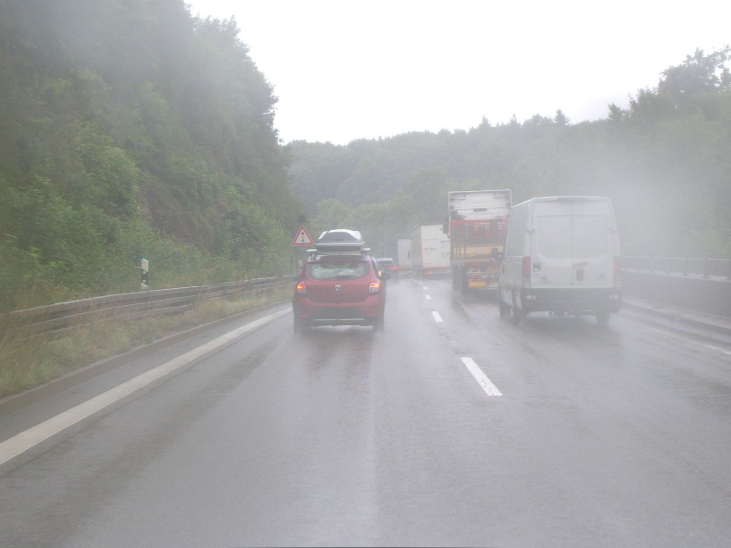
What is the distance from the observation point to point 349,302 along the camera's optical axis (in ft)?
92.4

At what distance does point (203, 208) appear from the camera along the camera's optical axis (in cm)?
7530

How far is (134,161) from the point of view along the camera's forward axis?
58389mm

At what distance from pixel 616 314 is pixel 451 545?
22.0m

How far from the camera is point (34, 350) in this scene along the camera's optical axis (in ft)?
59.1

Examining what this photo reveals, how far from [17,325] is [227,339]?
34.6ft

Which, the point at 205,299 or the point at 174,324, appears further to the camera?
the point at 205,299

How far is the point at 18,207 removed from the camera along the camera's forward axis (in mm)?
33102

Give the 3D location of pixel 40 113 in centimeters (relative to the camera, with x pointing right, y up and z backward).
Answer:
(-978, 482, -4710)

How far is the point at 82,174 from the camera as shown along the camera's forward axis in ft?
150

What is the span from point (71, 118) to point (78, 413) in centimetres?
2992

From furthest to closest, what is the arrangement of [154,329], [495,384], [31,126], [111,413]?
[31,126] > [154,329] > [495,384] > [111,413]

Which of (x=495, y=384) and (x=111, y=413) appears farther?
(x=495, y=384)

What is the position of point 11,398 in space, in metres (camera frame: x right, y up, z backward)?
(-3.37, -1.18, -14.89)

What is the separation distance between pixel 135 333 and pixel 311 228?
5495 centimetres

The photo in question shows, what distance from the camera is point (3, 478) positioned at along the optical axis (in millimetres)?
10463

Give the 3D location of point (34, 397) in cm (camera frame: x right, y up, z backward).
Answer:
(-326, -121, -1537)

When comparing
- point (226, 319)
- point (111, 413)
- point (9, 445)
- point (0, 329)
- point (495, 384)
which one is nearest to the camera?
point (9, 445)

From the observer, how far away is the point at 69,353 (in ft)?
64.6

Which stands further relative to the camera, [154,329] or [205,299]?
[205,299]

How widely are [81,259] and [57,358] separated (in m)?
14.9

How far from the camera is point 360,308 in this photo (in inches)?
1108

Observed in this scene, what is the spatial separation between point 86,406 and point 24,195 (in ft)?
61.5
